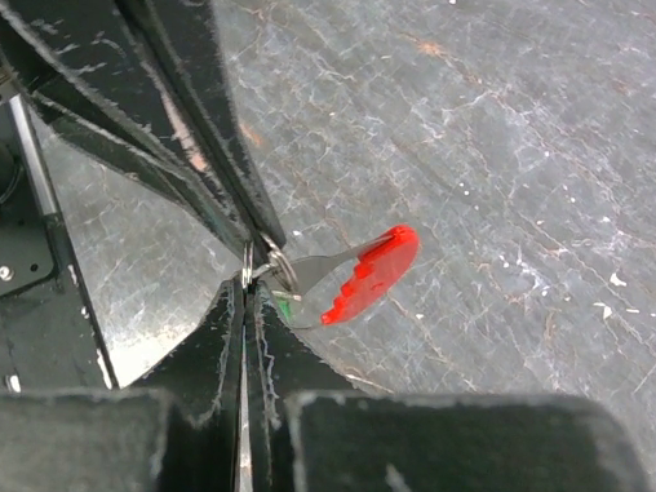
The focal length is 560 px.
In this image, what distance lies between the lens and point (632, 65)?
0.48 m

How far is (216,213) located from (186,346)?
60 mm

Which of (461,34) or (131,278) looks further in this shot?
(461,34)

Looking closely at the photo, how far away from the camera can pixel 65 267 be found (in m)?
0.40

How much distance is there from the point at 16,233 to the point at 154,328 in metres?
0.13

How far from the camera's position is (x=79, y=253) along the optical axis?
40.4 centimetres

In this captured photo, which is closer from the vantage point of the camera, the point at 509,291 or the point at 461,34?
the point at 509,291

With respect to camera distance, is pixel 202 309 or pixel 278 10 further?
pixel 278 10

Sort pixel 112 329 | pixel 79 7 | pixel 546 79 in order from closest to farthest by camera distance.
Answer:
pixel 79 7 → pixel 112 329 → pixel 546 79

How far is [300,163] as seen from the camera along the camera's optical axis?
0.44 metres

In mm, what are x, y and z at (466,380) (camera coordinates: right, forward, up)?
(91, 393, -90)

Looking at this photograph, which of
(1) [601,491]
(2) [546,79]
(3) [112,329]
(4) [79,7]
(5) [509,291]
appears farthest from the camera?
(2) [546,79]

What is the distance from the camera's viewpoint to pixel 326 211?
42.7cm

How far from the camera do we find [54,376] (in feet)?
1.22

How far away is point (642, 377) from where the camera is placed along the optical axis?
0.40m

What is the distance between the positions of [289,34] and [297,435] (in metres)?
0.49

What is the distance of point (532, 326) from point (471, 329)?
0.04 metres

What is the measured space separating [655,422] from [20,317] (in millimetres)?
437

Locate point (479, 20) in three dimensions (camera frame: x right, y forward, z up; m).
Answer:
(0.128, 0.492, 0.194)

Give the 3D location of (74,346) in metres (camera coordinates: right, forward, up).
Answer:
(-0.181, 0.379, -0.072)

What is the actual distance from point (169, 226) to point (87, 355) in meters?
0.11

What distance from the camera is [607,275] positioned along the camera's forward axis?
42.3 centimetres

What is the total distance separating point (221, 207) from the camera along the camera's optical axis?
0.14 meters
